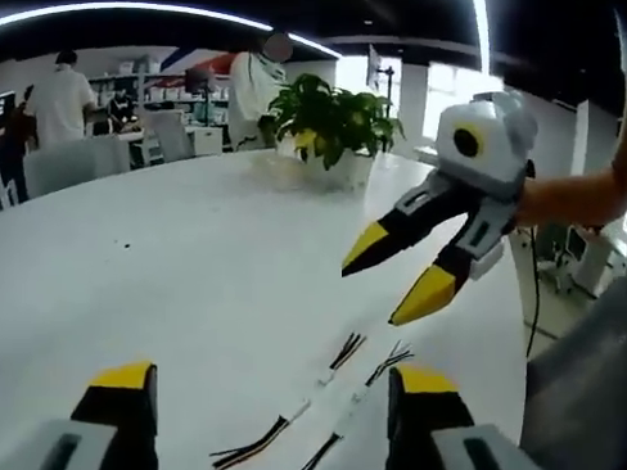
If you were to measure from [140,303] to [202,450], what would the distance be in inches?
7.75

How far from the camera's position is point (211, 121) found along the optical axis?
13.097 ft

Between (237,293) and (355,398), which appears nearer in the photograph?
(355,398)

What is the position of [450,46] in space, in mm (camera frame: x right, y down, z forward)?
(2541, -3284, 3475)

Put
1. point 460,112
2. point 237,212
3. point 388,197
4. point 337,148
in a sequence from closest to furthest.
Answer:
point 460,112, point 237,212, point 337,148, point 388,197

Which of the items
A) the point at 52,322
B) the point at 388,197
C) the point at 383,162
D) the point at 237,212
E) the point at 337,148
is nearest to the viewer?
the point at 52,322

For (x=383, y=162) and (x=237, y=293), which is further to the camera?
(x=383, y=162)

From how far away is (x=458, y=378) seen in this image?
0.23 m

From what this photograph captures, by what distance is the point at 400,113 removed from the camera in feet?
15.99

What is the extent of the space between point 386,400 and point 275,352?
11.7 cm

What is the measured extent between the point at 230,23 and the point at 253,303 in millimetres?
5482

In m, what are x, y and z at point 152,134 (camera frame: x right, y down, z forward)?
(-1.509, -0.993, 2.139)

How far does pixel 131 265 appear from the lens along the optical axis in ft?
1.09

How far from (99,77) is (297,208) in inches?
214.49

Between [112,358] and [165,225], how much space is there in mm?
322

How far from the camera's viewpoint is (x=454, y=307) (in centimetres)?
34.1

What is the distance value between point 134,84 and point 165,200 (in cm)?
515.1

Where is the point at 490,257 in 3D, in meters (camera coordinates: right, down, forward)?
(0.136, 0.015, 0.175)

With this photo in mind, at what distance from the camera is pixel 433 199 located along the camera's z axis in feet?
0.68

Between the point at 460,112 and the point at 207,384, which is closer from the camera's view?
the point at 460,112

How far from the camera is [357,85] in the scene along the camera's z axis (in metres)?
5.08

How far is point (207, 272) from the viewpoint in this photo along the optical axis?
0.35 m

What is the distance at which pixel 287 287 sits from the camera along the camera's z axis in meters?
0.35
